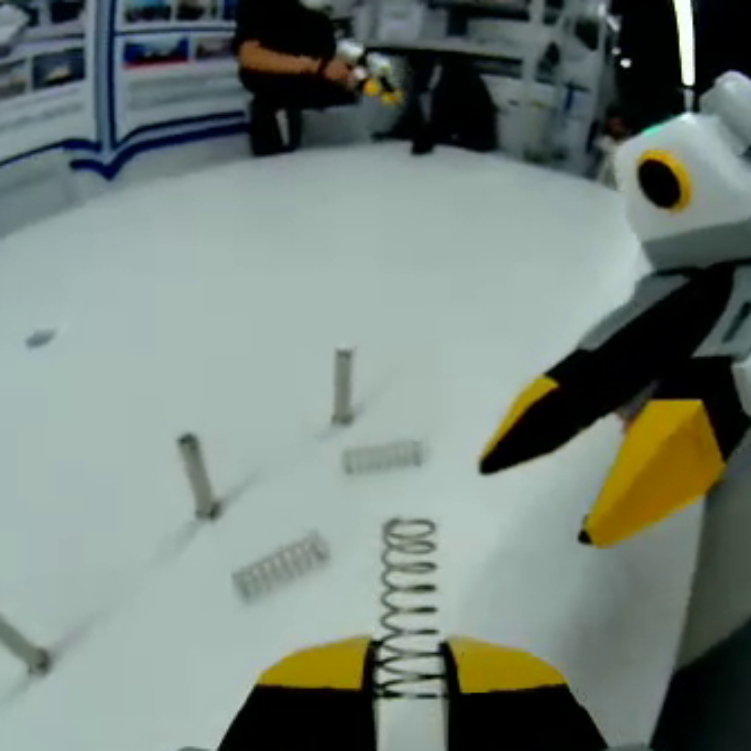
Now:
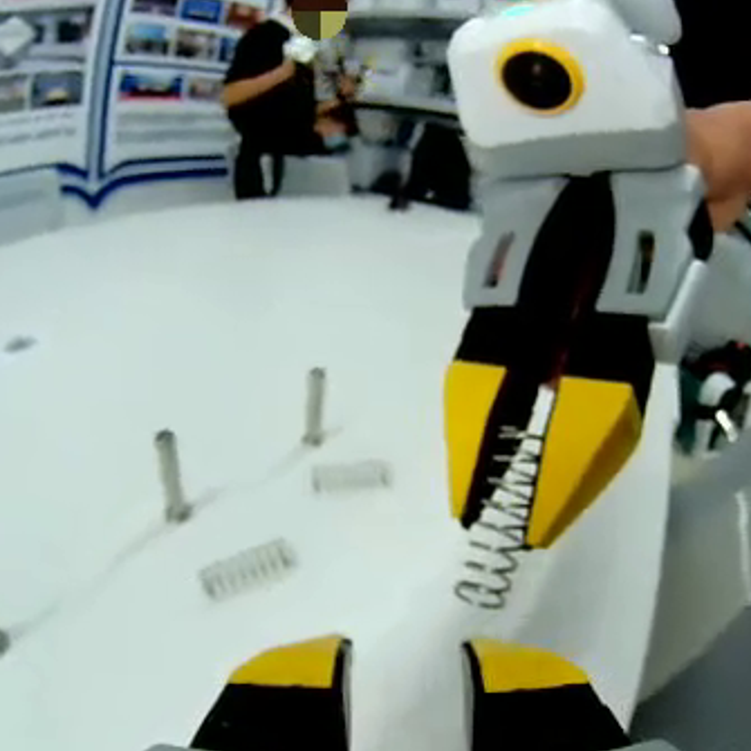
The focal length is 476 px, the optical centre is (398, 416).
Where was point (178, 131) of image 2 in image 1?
[189, 92]
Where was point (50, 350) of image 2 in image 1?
[69, 343]
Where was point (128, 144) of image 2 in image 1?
[139, 111]
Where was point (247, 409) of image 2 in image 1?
[274, 388]
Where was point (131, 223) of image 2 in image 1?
[145, 195]
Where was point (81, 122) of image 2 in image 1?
[88, 96]
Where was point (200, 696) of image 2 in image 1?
[239, 699]
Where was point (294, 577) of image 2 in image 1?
[328, 570]
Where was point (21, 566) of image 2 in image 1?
[57, 577]
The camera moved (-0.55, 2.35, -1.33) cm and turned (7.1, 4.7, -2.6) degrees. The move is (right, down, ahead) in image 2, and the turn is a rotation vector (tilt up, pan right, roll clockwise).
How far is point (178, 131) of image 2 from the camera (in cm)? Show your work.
Match in image 1: (189, 92)
Lens distortion: too large to triangulate
Depth: about 193.5 cm
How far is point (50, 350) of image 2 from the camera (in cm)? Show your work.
Match in image 1: (69, 343)
Lens distortion: too large to triangulate
Depth: about 38.4 cm
